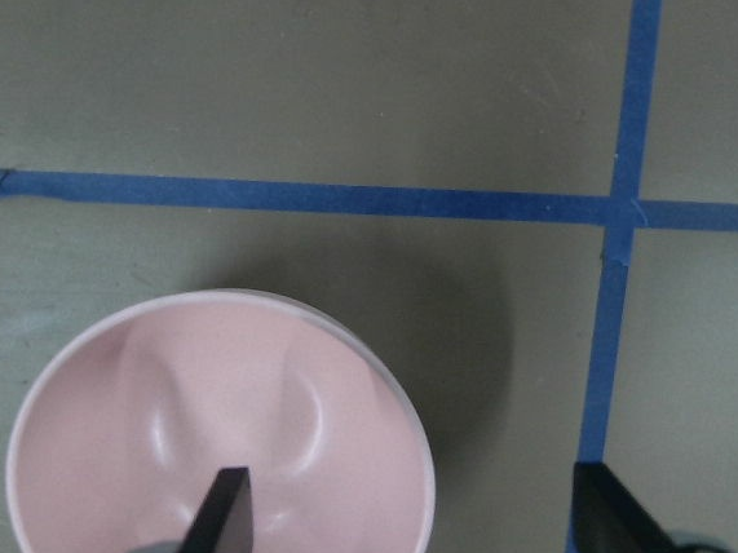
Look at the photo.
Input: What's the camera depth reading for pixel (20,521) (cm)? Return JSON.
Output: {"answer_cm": 16.8}
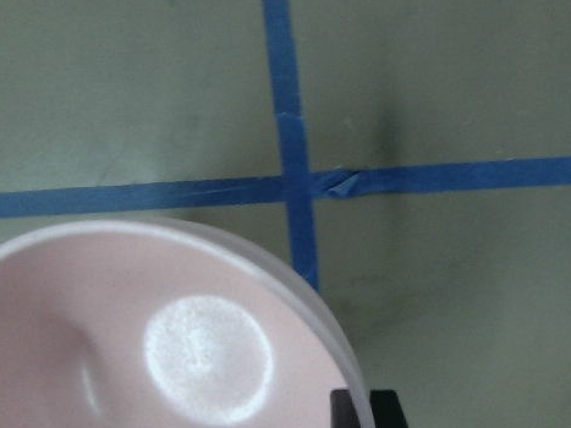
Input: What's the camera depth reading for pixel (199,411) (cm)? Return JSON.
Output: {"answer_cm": 19.3}
